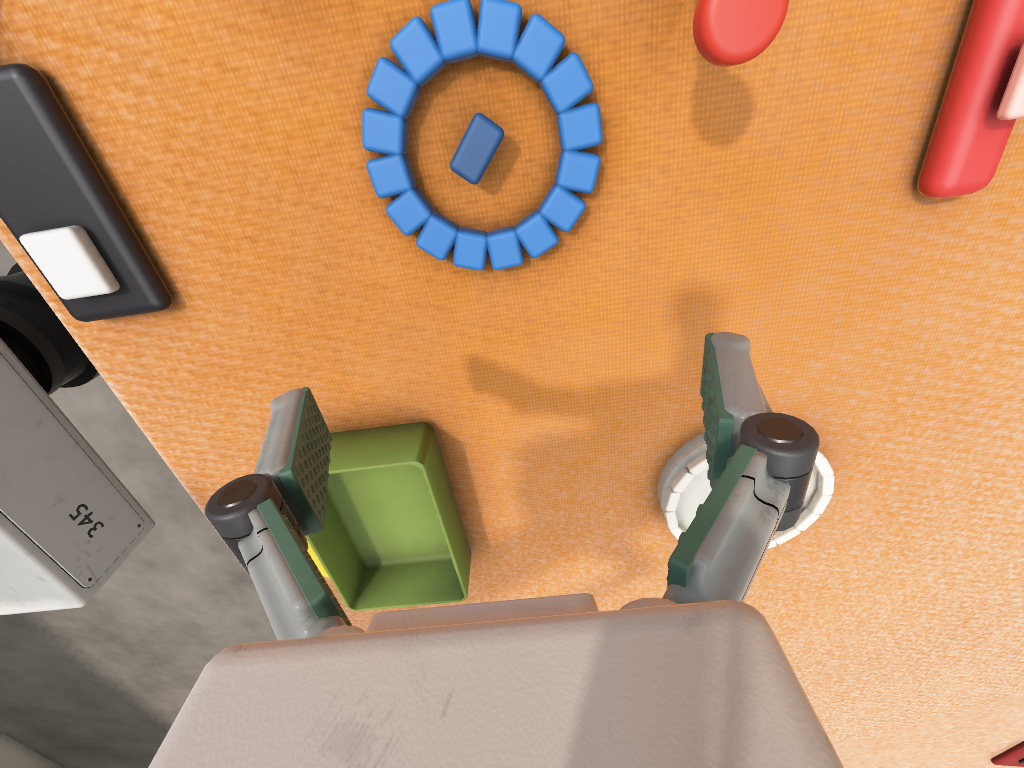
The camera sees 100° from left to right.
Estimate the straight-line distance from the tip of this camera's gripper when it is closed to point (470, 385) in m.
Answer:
0.138

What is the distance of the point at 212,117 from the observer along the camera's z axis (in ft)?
0.698

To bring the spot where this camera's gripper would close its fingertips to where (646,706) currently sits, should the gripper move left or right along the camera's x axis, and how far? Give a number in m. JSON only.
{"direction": "right", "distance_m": 0.017}

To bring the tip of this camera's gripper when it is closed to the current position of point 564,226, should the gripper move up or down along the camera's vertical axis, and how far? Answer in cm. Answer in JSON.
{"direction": "up", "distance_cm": 8.4}

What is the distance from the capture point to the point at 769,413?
10.5cm

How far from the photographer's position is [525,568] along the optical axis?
15.63 inches

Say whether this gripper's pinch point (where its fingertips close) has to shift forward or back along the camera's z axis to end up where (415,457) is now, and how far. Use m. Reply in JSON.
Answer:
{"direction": "forward", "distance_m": 0.116}

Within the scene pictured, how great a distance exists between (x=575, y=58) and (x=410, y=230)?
109 millimetres

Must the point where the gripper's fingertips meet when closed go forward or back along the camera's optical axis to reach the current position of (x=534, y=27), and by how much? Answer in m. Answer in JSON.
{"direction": "forward", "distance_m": 0.026}

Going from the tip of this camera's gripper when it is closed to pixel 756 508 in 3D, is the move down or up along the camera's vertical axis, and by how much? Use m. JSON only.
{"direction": "down", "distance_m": 0.024}

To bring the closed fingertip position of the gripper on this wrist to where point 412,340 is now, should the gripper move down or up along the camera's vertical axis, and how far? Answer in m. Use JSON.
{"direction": "up", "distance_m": 0.029}

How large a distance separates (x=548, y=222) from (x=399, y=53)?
0.323 ft

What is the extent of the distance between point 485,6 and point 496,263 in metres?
0.108

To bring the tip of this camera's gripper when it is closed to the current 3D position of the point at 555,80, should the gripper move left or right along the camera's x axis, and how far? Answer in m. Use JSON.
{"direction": "right", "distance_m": 0.022}

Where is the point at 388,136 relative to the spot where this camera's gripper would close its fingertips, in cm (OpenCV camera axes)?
(-5.6, -11.9, 4.7)

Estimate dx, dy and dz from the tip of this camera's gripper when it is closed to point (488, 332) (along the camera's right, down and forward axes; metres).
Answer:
(-0.013, -0.034, 0.115)

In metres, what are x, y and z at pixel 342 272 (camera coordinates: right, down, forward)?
(-0.099, -0.065, 0.253)

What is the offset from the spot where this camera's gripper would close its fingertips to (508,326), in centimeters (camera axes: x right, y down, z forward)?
(0.0, -3.8, 11.3)

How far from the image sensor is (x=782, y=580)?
0.408 m

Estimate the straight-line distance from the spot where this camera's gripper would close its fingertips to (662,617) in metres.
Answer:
0.109
